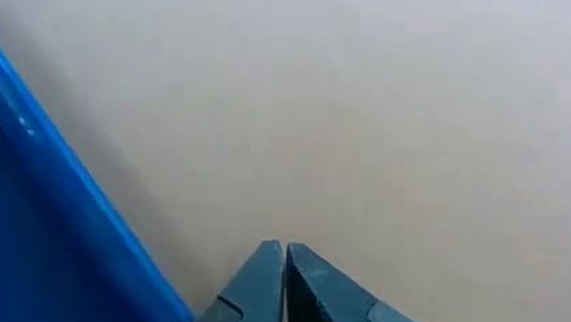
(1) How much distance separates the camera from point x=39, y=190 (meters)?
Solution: About 0.113m.
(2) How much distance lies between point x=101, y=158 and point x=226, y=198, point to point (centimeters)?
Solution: About 4.1cm.
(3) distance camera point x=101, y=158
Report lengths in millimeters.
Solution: About 134mm.
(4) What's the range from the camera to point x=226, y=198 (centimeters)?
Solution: About 13.0cm.
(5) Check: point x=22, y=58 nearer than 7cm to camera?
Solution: No.
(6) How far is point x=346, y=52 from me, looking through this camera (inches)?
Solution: About 5.5in.
